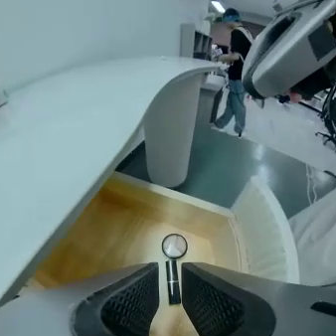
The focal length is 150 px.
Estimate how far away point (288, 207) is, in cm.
95.5
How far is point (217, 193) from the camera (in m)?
1.032
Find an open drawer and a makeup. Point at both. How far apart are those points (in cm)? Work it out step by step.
Open drawer: at (106, 236), depth: about 28.9 cm
Makeup: at (175, 247), depth: about 27.2 cm
Gap in the image plane: about 14.0 cm
Depth gap = 28.9 - 27.2 = 1.7 cm
Distance = sqrt(gap in the image plane^2 + depth gap^2) = sqrt(14.0^2 + 1.7^2) = 14.1 cm
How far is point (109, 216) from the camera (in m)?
0.319
